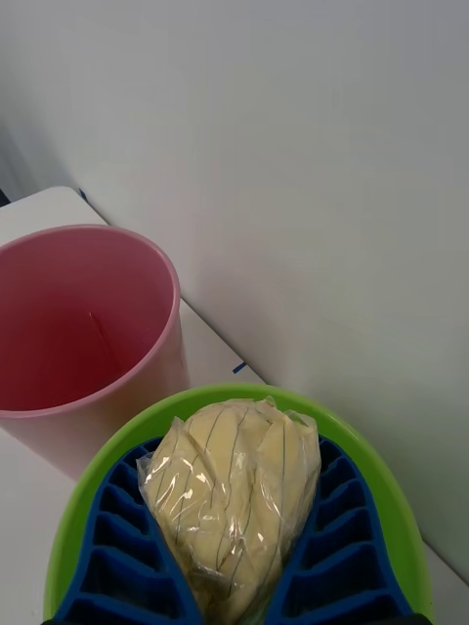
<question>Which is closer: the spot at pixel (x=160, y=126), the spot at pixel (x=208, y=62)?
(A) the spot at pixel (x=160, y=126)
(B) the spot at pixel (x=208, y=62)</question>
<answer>B</answer>
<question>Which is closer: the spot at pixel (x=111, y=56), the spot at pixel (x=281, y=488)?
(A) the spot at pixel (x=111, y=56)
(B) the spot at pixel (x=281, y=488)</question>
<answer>B</answer>
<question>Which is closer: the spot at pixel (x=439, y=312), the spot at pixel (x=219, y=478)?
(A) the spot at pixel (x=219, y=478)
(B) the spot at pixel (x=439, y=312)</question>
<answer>A</answer>
